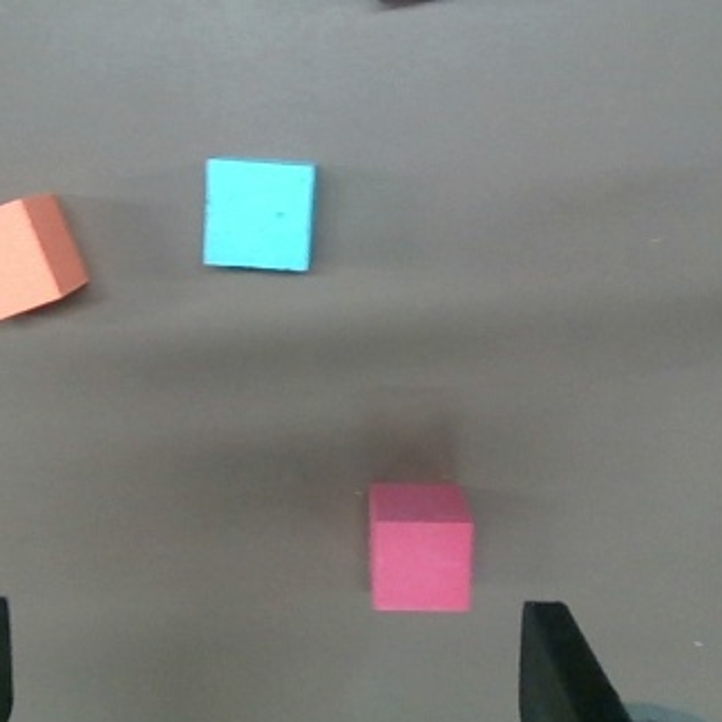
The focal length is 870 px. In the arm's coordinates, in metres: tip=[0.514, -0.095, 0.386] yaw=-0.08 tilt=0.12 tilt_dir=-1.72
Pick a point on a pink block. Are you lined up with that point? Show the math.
Pink block: pixel (419, 524)
Going straight down, the gripper lands at: (312, 264)
Gap right in the image ~ 0.061 m
Gap up in the image ~ -0.148 m
Image right, in the arm's axes = (cos(yaw), sin(yaw)) = (cos(-0.08), sin(-0.08)) = (0.997, -0.080)
Image up, in the arm's axes = (-sin(yaw), cos(yaw)) = (0.080, 0.997)
Move = gap right * image right + gap up * image up = 0.061 * (0.997, -0.080) + (-0.148) * (0.080, 0.997) = (0.049, -0.152) m
New position = tip + move = (0.514, -0.095) + (0.049, -0.152) = (0.563, -0.247) m
Length of the move = sqrt(0.049**2 + (-0.152)**2) = 0.160 m
Lined up (within 0.02 m)? 0.160 >= 0.02, so no
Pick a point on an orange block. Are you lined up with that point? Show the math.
Orange block: pixel (7, 260)
Going straight down, the gripper lands at: (312, 264)
Gap right in the image ~ -0.169 m
Gap up in the image ~ 0.019 m
Image right, in the arm's axes = (cos(yaw), sin(yaw)) = (cos(-0.08), sin(-0.08)) = (0.997, -0.080)
Image up, in the arm's axes = (-sin(yaw), cos(yaw)) = (0.080, 0.997)
Move = gap right * image right + gap up * image up = -0.169 * (0.997, -0.080) + 0.019 * (0.080, 0.997) = (-0.167, 0.032) m
New position = tip + move = (0.514, -0.095) + (-0.167, 0.032) = (0.347, -0.063) m
Length of the move = sqrt((-0.167)**2 + 0.032**2) = 0.170 m
Lined up (within 0.02 m)? 0.170 >= 0.02, so no
